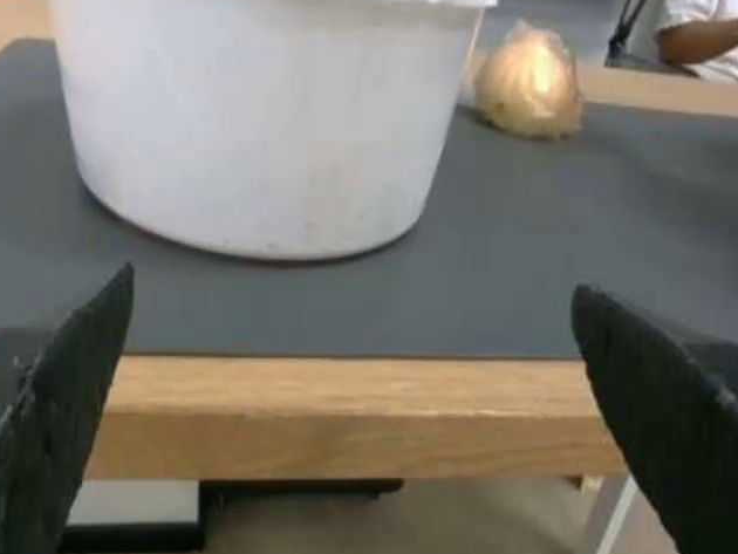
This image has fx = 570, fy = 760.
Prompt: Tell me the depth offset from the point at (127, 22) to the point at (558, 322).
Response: ~6.8 cm

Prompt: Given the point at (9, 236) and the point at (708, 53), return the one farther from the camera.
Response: the point at (708, 53)

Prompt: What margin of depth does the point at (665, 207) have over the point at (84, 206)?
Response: ~15.5 cm

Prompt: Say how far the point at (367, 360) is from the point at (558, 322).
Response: ~10.1 cm

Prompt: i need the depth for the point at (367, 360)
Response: ~23.2 cm

